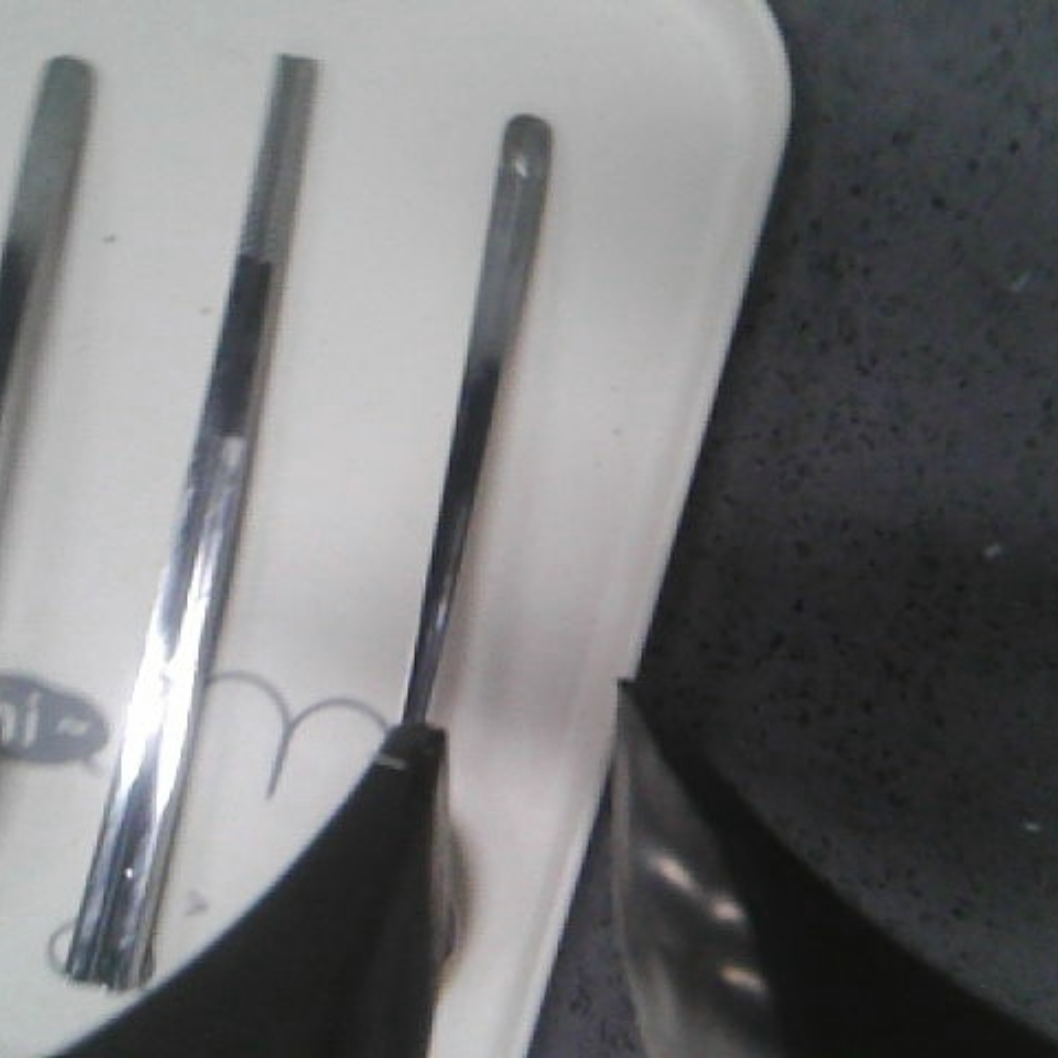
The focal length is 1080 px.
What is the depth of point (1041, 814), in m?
0.213
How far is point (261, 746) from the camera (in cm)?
21.7
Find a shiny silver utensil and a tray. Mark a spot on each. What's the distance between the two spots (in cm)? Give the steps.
Shiny silver utensil: at (113, 931), depth ≈ 21.6 cm
Tray: at (662, 93), depth ≈ 21.2 cm
Difference in the image plane ≈ 19.6 cm
Depth difference = 21.6 - 21.2 = 0.4 cm
Distance = sqrt(difference in the image plane^2 + depth difference^2) = sqrt(19.6^2 + 0.4^2) = 19.6 cm
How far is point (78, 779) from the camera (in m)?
0.217
